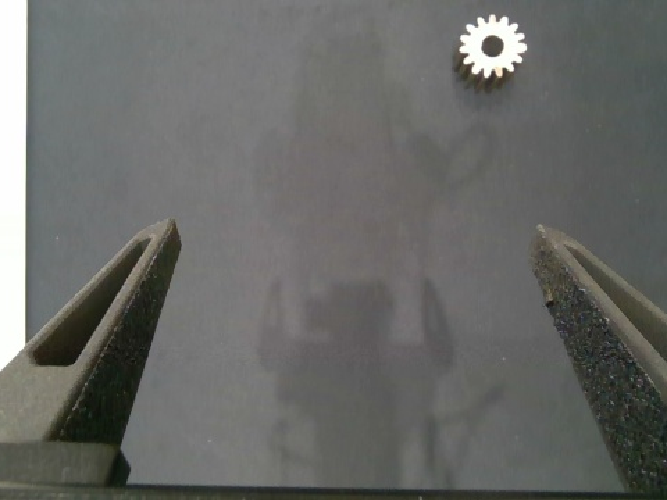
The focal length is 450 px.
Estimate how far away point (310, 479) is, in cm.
31.8
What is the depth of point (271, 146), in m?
0.329
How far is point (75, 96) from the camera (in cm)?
34.4
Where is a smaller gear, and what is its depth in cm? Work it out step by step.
Location: (491, 49)
Edges: (466, 30), (513, 70)
Size in the image = sqrt((513 - 466)^2 + (70 - 30)^2) = 62 px
Physical size ≈ 4.0 cm
Distance = focal length * physical size / size in the image = 450 * 4.0 / 62 = 29.0 cm
